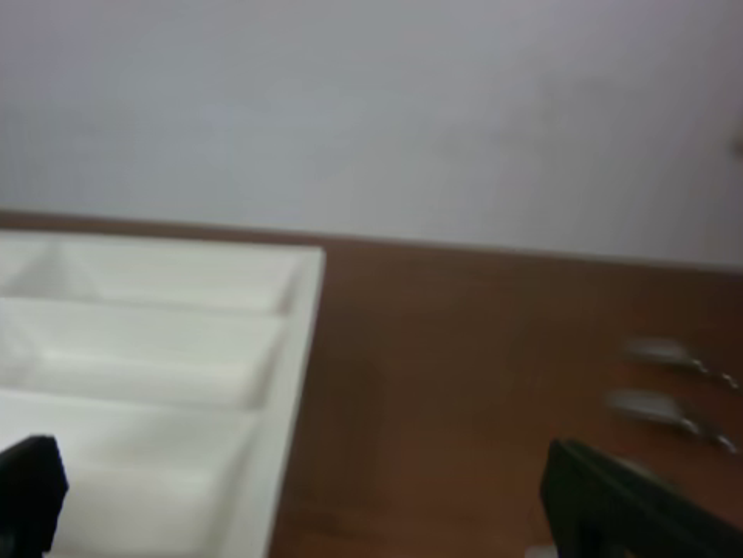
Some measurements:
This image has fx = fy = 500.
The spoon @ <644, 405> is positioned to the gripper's right.
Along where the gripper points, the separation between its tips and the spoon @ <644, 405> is twenty-two centimetres.
